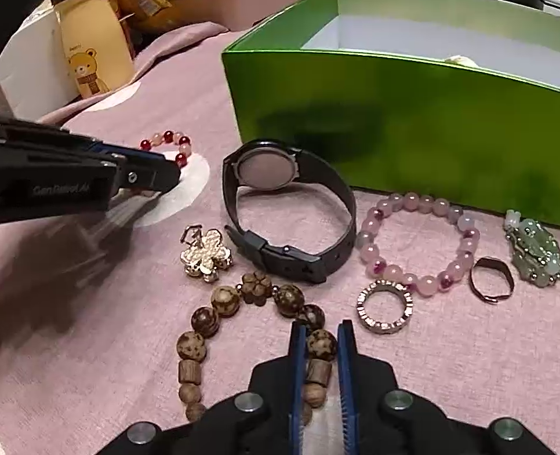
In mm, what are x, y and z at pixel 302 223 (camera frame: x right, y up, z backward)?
(11, 2, -170)

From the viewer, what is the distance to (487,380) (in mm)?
105

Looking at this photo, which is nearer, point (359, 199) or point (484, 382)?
point (484, 382)

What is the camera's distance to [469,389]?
0.10 m

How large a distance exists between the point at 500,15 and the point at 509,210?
0.21m

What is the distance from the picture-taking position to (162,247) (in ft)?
0.57

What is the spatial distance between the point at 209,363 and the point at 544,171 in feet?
0.54

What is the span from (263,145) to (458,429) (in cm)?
14.1

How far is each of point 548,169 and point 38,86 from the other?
460 mm

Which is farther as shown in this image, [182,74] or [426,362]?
[182,74]

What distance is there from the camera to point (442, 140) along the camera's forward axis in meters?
0.14

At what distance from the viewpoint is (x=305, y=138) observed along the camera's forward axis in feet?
0.55

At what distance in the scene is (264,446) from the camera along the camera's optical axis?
0.212 feet

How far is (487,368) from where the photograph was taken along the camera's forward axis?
0.11 m

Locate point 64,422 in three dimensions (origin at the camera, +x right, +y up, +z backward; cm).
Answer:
(-9.5, -8.0, -11.5)

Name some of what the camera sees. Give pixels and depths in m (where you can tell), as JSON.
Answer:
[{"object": "brown wooden bead bracelet", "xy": [242, 328]}, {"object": "black watch", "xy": [284, 207], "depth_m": 0.180}]

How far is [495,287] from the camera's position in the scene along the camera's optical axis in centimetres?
13.0
